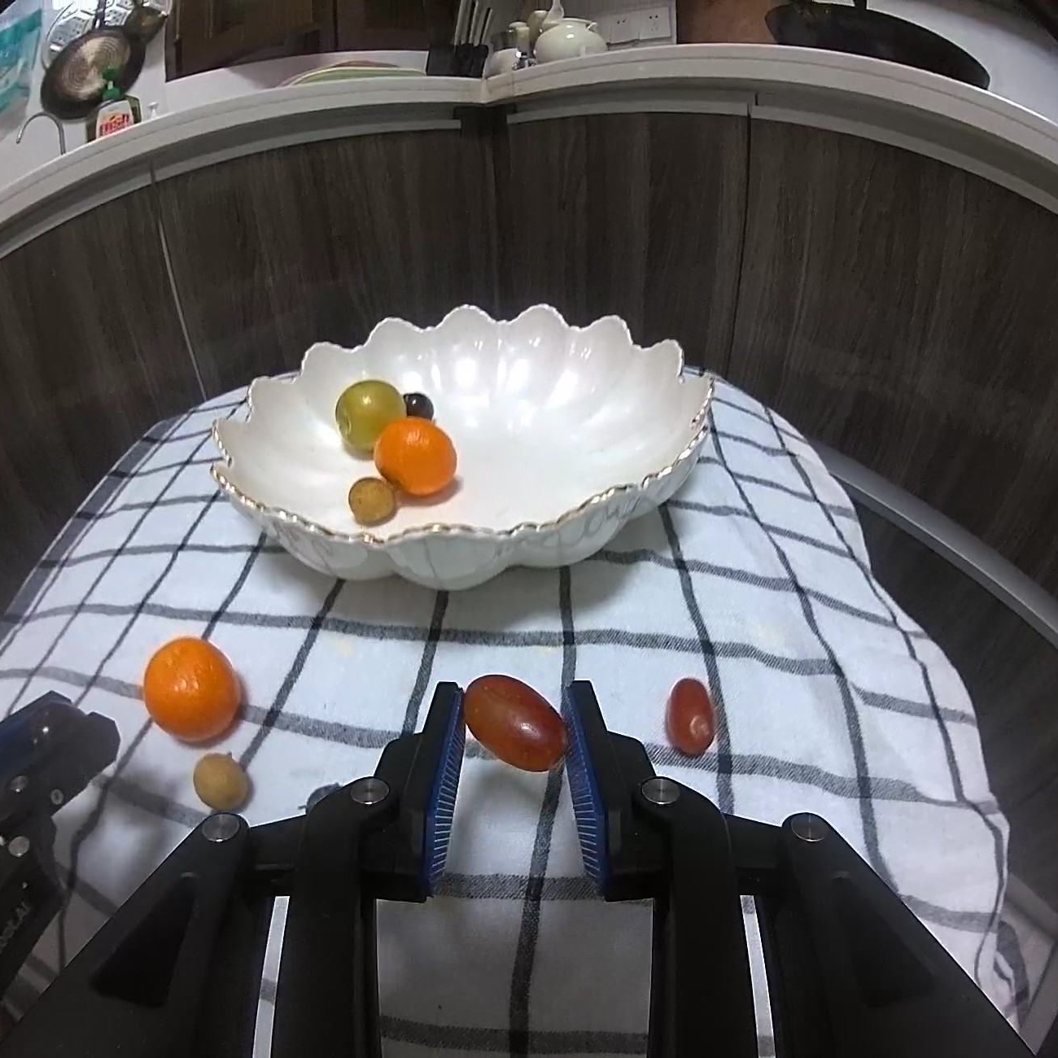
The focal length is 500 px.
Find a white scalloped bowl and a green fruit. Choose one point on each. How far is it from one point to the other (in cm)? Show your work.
White scalloped bowl: at (575, 431), depth ≈ 33.2 cm
Green fruit: at (367, 405), depth ≈ 30.0 cm
Difference across the image ≈ 13.6 cm
Depth difference = 33.2 - 30.0 = 3.2 cm
Total distance = √(difference across the image² + depth difference²) = √(13.6² + 3.2²) = 14.0 cm
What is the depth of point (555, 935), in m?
0.12
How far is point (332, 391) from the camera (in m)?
0.34
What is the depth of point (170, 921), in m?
0.04
